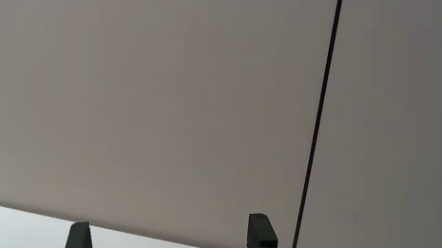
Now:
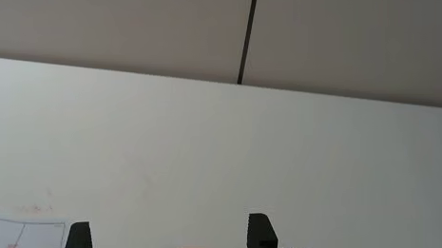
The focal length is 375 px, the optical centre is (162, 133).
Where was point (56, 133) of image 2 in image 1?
out of view
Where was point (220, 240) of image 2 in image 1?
out of view
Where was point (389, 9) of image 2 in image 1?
[412, 212]
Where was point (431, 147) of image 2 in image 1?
out of view
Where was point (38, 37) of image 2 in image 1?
[115, 206]
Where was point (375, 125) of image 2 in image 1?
out of view
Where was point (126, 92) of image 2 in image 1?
out of view
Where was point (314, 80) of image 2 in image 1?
out of view
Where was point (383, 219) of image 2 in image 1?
out of view
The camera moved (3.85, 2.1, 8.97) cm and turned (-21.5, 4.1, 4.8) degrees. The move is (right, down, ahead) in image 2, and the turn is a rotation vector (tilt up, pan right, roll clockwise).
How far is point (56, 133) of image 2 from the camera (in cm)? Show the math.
In image 1: out of view, so can't triangulate
Depth ≈ 33.0 cm
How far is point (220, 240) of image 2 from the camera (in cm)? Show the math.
In image 1: out of view, so can't triangulate
Depth ≈ 27.3 cm
